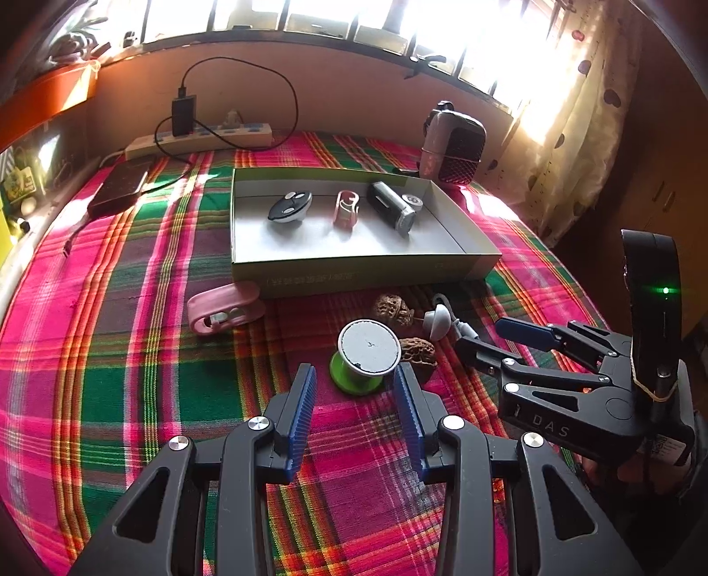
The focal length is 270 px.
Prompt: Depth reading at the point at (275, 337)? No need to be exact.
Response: The depth is 16 cm.

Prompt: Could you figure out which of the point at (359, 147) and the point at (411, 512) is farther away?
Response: It would be the point at (359, 147).

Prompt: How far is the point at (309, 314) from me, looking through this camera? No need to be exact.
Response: 18 cm, roughly.

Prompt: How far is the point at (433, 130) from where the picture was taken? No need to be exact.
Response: That's 34 cm.

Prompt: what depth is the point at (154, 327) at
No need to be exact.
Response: I'd estimate 14 cm.

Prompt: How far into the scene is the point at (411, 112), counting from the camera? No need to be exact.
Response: Maybe 51 cm.

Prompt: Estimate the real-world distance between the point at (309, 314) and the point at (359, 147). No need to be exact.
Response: About 42 cm apart.

